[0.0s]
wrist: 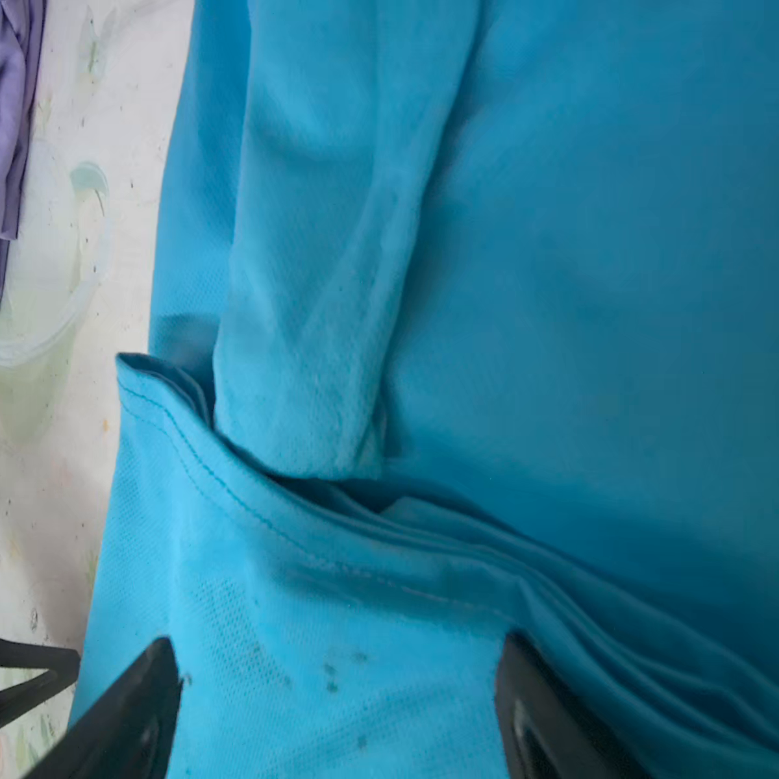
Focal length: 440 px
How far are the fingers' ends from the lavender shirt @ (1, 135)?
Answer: The separation between the fingertips and the lavender shirt @ (1, 135) measures 0.362 m.
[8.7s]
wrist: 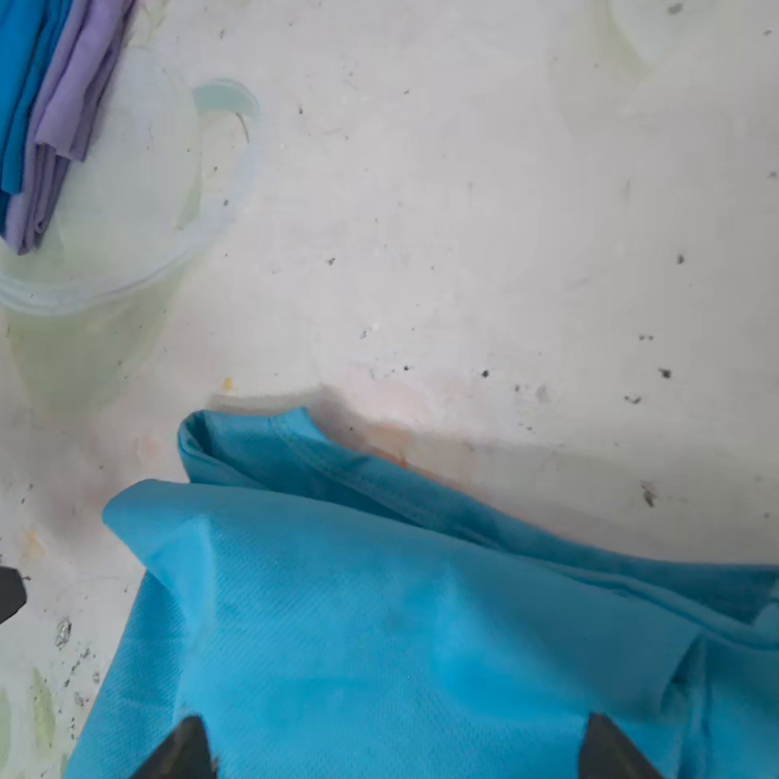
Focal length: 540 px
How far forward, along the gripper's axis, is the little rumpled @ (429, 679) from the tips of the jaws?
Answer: The along-axis distance from the fingertips to the little rumpled @ (429, 679) works out to 0.037 m.
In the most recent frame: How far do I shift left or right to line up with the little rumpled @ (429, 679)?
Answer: For the fingers to line up with the little rumpled @ (429, 679), the hand should shift 0.011 m to the right.
